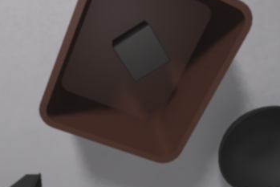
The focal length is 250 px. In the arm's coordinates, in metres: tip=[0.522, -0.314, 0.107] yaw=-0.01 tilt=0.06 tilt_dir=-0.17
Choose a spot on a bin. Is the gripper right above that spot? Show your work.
Bin: at (165, 93)
Where the gripper would land: (128, 52)
Offset right in the image ≈ 0.055 m
Offset up in the image ≈ -0.066 m
Image right, in the arm's axes = (cos(yaw), sin(yaw)) = (cos(-0.01), sin(-0.01)) = (1.000, -0.010)
Image up, in the arm's axes = (-sin(yaw), cos(yaw)) = (0.010, 1.000)
Move = offset right × image right + offset up × image up = 0.055 × (1.000, -0.010) + (-0.066) × (0.010, 1.000) = (0.054, -0.067) m
Goal = tip + move = (0.522, -0.314) + (0.054, -0.067) = (0.576, -0.381) m
Length of the move = √(0.054² + (-0.067)²) = 0.086 m
Lined up (within 0.02 m)? 0.086 ≥ 0.02, so no
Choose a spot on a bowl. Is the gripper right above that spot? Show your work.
Bowl: at (267, 149)
Where the gripper would land: (128, 52)
Offset right in the image ≈ 0.213 m
Offset up in the image ≈ -0.157 m
Image right, in the arm's axes = (cos(yaw), sin(yaw)) = (cos(-0.01), sin(-0.01)) = (1.000, -0.010)
Image up, in the arm's axes = (-sin(yaw), cos(yaw)) = (0.010, 1.000)
Move = offset right × image right + offset up × image up = 0.213 × (1.000, -0.010) + (-0.157) × (0.010, 1.000) = (0.211, -0.159) m
Goal = tip + move = (0.522, -0.314) + (0.211, -0.159) = (0.733, -0.473) m
Length of the move = √(0.211² + (-0.159)²) = 0.264 m
Lined up (within 0.02 m)? 0.264 ≥ 0.02, so no
